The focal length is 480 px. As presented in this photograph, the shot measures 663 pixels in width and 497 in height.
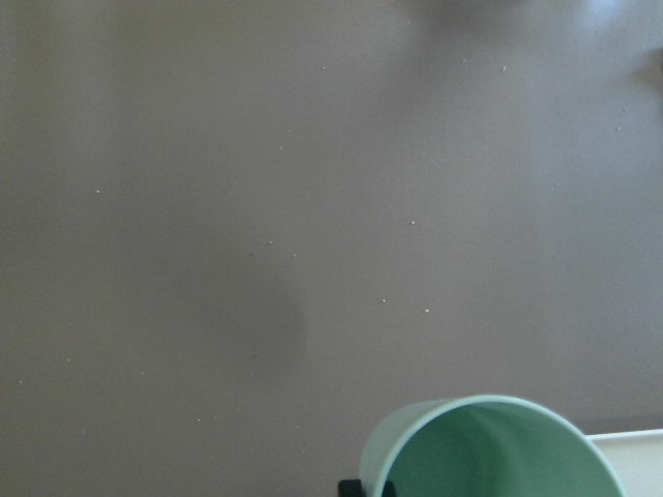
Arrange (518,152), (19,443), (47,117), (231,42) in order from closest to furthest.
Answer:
(19,443)
(47,117)
(231,42)
(518,152)

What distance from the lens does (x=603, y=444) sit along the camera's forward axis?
0.342m

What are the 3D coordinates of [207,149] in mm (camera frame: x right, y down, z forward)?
(-82, -67, 317)

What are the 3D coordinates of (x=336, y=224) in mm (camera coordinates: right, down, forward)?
(3, -19, 328)

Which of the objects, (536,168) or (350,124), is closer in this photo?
(350,124)

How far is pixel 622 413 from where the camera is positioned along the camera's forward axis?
0.353 meters

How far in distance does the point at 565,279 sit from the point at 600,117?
14.2cm

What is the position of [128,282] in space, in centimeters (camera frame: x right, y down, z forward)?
(-12.3, 1.9, 29.3)

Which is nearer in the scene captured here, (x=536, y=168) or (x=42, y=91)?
(x=42, y=91)

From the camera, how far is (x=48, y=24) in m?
0.307

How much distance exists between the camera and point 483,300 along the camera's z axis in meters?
0.343

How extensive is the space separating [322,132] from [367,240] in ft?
0.270

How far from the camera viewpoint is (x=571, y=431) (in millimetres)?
240

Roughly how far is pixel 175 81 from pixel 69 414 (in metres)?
0.216

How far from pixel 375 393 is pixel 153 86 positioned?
24.8cm

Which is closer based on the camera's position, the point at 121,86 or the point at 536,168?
the point at 121,86

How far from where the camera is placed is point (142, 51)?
0.318 meters

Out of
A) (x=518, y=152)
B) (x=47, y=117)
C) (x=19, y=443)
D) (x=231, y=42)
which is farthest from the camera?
(x=518, y=152)

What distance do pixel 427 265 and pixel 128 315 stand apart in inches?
7.76

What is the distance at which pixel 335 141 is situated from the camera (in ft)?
1.109

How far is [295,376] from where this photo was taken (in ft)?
1.002

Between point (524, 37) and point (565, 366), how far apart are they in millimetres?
260

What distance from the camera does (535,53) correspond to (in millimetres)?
390
